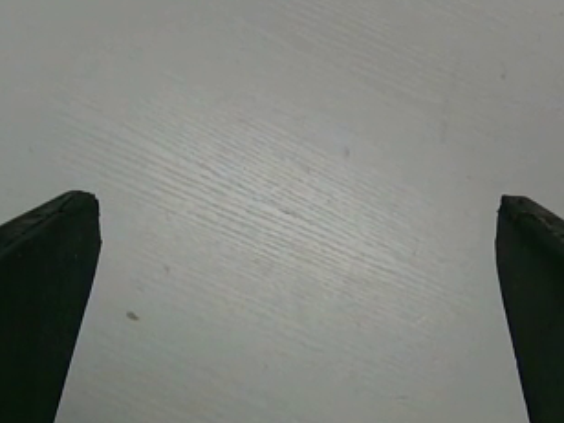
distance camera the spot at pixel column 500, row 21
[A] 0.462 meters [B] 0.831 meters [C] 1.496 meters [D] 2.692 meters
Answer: [A]
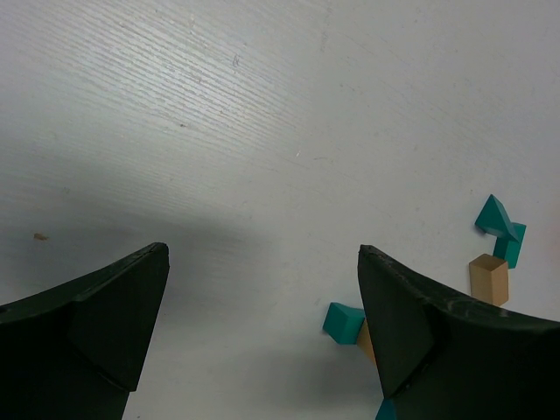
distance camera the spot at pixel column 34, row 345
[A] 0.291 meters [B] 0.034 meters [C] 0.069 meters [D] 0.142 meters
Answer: [C]
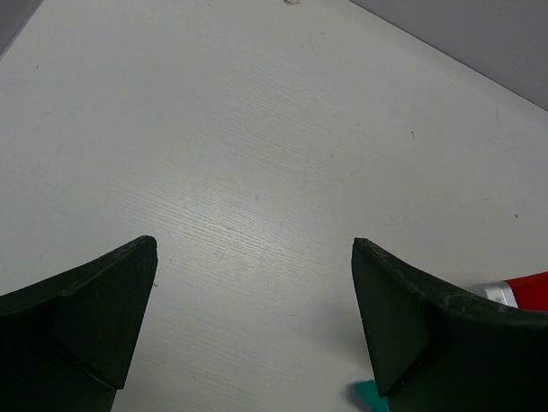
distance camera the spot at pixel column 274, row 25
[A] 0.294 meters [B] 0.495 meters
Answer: [B]
